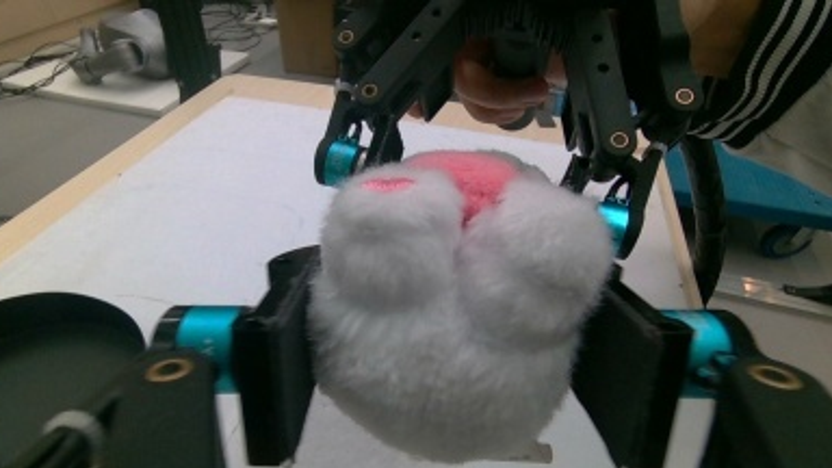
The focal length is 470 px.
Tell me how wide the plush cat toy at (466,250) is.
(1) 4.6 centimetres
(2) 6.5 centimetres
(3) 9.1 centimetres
1
